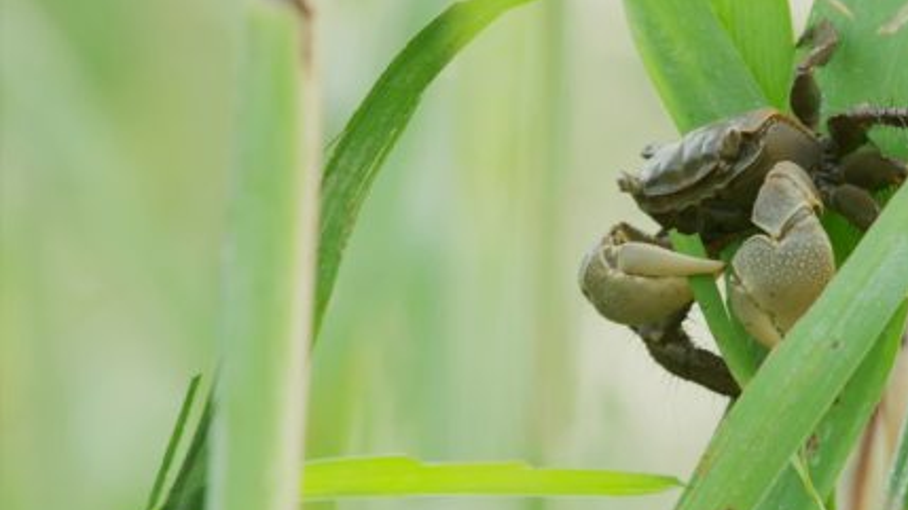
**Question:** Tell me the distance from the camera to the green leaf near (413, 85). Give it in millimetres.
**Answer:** 364 mm

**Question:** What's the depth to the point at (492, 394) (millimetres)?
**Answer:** 597 mm

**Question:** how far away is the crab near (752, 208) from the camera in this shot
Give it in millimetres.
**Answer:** 457 mm

